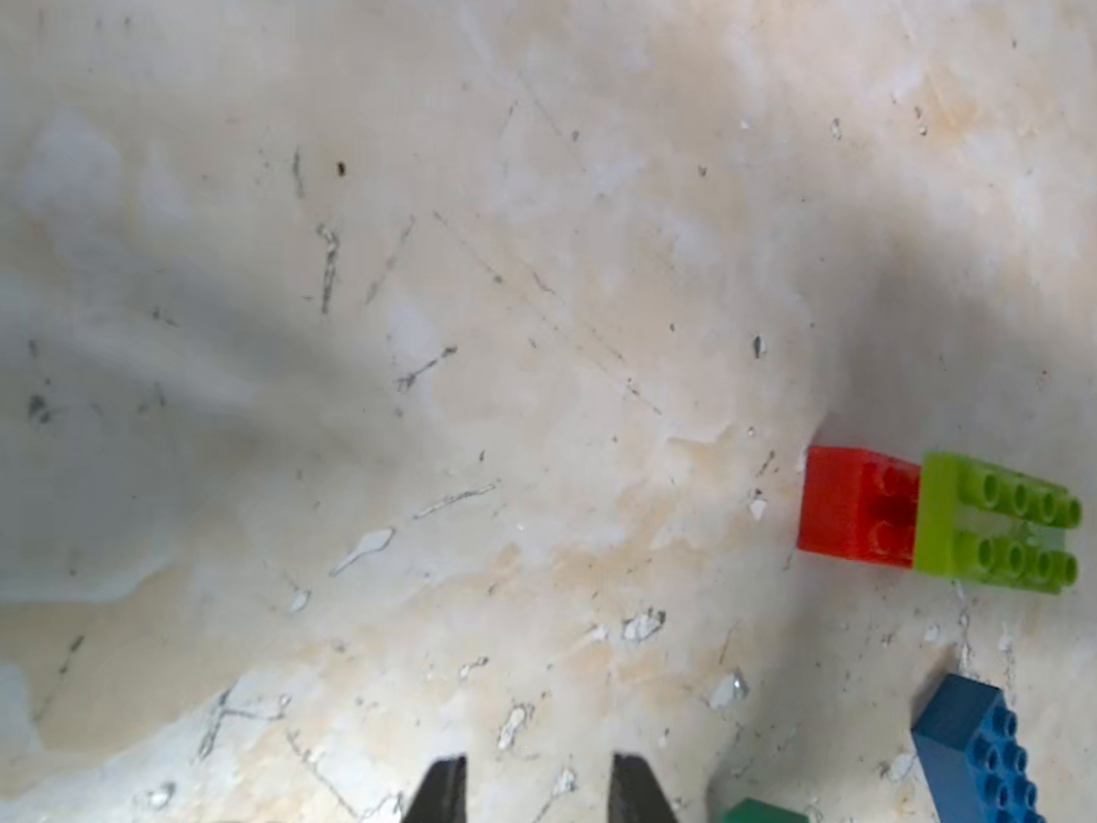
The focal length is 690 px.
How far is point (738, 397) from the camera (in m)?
0.208
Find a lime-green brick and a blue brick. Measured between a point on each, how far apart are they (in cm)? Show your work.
Lime-green brick: pixel (997, 518), depth ≈ 19.6 cm
Blue brick: pixel (963, 733), depth ≈ 24.4 cm
Difference across the image ≈ 8.1 cm
Depth difference = 24.4 − 19.6 = 4.8 cm
Total distance = √(difference across the image² + depth difference²) = √(8.1² + 4.8²) = 9.4 cm
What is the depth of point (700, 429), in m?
0.199
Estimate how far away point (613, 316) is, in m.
0.183
